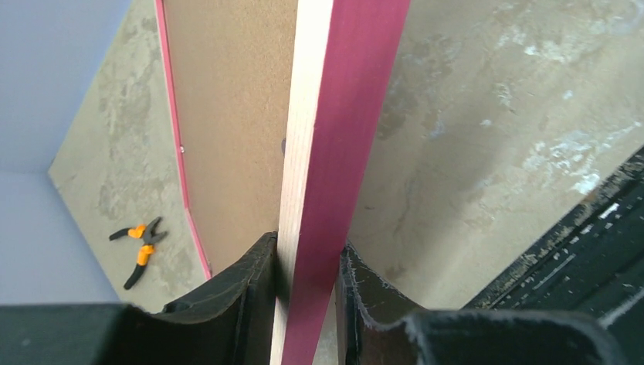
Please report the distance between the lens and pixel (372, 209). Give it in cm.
37.6 centimetres
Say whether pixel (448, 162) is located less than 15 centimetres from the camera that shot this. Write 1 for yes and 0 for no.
0
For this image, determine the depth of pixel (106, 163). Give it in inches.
23.8 inches
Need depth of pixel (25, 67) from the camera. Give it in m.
0.559 metres
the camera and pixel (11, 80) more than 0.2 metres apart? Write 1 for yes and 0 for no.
1
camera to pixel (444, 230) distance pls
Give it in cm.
34.1 centimetres
